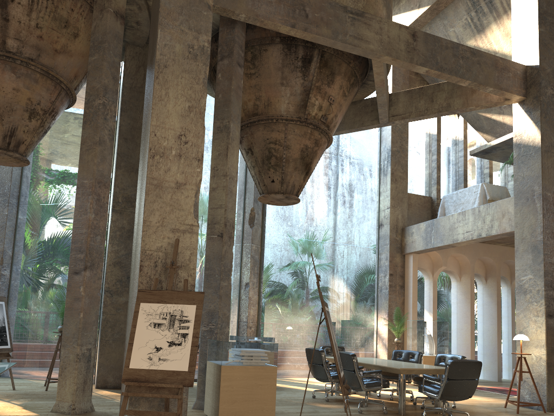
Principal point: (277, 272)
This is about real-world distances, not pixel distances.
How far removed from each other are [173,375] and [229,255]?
9.56 ft

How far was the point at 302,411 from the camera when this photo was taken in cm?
700

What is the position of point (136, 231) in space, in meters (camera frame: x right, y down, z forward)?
(-1.75, -0.51, 5.91)

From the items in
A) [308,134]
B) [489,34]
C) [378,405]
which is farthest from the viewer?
[489,34]

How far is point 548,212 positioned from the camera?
8467mm

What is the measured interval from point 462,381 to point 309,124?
5.01 metres

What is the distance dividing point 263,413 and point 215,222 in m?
2.87

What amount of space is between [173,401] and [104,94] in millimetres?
4312

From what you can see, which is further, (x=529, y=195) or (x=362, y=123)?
(x=362, y=123)

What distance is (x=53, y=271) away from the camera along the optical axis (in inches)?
1531

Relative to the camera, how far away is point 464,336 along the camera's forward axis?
13204 mm

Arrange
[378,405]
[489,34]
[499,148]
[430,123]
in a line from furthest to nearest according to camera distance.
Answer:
1. [430,123]
2. [499,148]
3. [489,34]
4. [378,405]

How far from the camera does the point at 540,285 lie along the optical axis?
8332mm

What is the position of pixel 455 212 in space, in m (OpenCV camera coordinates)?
(4.47, -1.50, 11.93)

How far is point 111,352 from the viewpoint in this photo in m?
8.58

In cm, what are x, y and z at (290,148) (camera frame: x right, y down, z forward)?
(24, -224, 859)

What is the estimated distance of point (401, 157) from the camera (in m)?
13.1

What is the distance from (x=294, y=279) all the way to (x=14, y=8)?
46.3 m

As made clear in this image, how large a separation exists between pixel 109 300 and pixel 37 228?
107ft

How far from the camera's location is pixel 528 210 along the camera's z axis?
8701mm

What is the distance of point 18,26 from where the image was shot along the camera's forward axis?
671 centimetres

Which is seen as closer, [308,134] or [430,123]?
[308,134]
